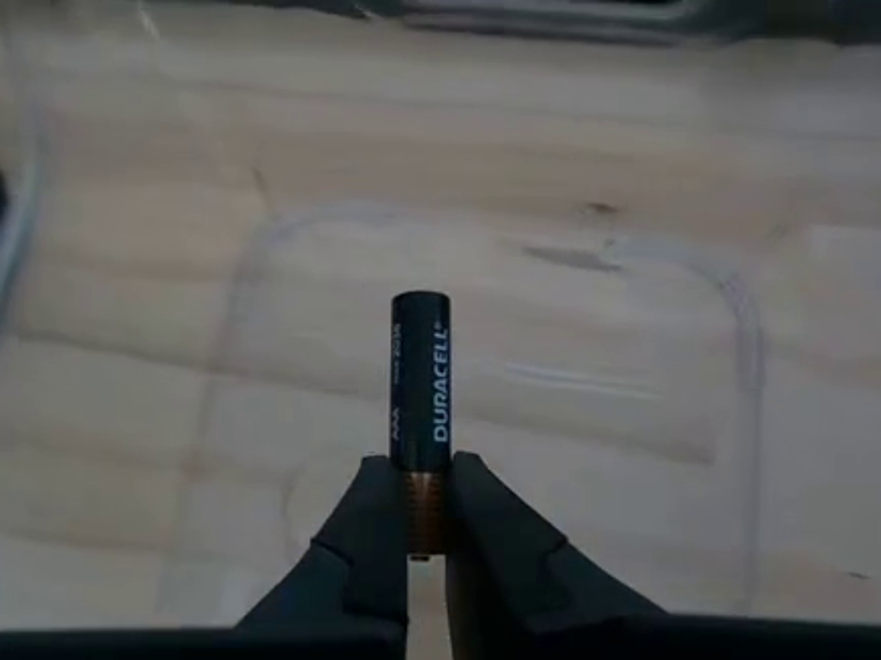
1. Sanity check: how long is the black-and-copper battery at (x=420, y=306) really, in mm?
43 mm end to end.
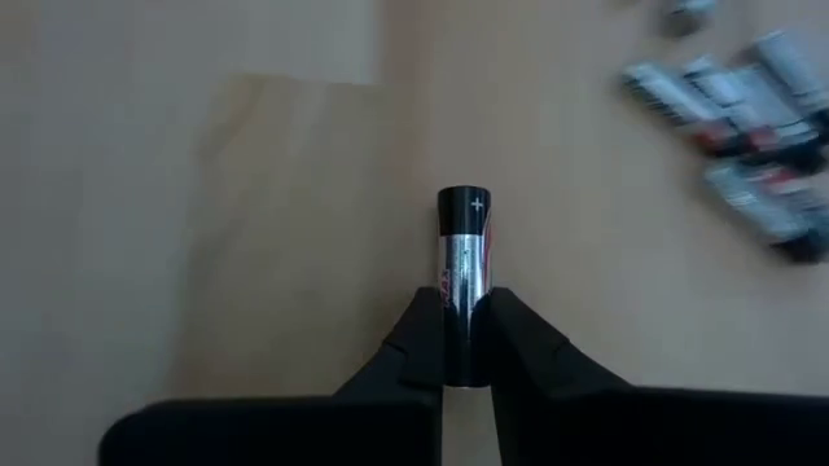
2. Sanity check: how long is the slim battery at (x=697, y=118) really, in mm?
42 mm end to end.
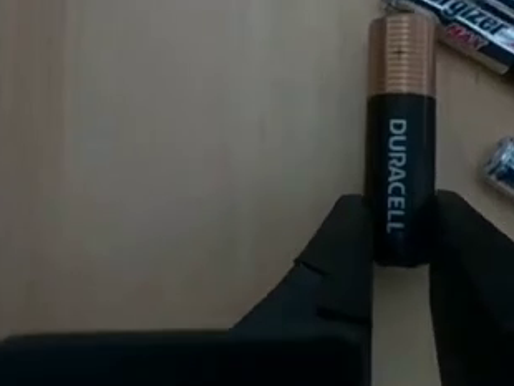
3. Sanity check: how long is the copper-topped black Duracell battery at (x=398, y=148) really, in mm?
46 mm end to end.
